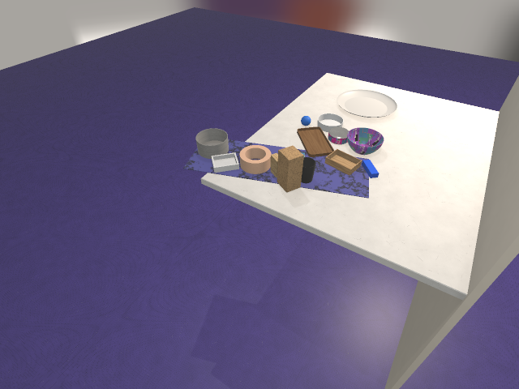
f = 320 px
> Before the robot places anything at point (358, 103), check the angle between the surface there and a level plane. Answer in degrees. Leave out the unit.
0
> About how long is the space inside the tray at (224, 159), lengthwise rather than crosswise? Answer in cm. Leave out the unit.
8.0
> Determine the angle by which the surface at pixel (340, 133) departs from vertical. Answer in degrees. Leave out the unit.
89
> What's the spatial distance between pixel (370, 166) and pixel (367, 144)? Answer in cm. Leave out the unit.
16.7
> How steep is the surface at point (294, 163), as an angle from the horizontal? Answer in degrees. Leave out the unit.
89
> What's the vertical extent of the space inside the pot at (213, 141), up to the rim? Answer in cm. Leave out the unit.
5.5
